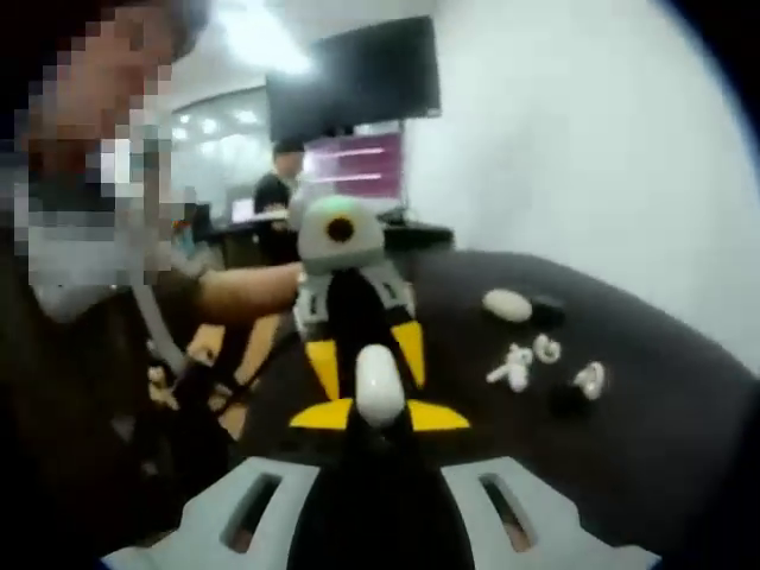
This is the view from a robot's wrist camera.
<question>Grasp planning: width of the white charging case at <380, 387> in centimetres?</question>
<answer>2.2cm</answer>
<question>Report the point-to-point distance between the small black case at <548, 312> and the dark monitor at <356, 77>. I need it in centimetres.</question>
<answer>76.9cm</answer>
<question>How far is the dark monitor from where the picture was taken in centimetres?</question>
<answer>55.6cm</answer>
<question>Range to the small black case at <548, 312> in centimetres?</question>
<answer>25.6cm</answer>
